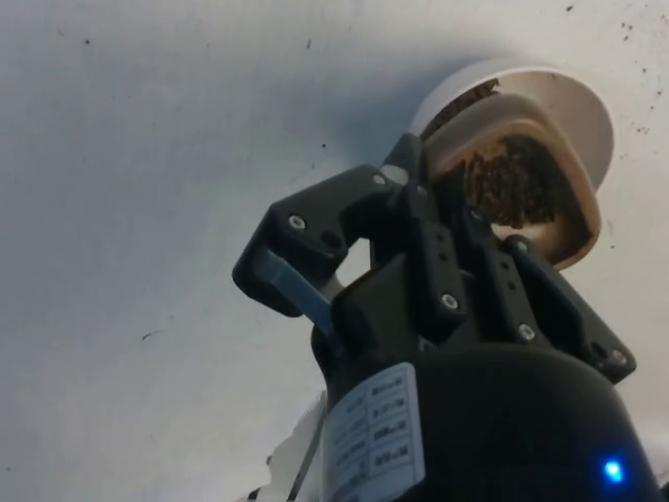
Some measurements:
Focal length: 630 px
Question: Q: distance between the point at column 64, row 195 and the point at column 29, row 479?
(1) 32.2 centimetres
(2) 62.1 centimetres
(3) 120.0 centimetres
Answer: (1) 32.2 centimetres

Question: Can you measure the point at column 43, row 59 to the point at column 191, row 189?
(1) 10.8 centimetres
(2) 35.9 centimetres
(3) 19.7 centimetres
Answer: (1) 10.8 centimetres

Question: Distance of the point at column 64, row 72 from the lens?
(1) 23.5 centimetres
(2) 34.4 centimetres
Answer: (2) 34.4 centimetres

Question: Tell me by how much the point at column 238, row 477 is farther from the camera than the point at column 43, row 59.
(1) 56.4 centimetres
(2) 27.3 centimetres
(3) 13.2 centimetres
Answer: (2) 27.3 centimetres

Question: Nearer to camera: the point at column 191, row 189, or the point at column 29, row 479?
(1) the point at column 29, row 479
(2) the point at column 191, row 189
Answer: (2) the point at column 191, row 189

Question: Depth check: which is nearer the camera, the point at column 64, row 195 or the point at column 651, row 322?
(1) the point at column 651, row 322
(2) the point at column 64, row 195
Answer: (2) the point at column 64, row 195

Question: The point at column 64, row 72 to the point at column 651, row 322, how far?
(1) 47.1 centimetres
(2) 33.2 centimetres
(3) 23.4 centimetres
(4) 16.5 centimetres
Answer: (1) 47.1 centimetres

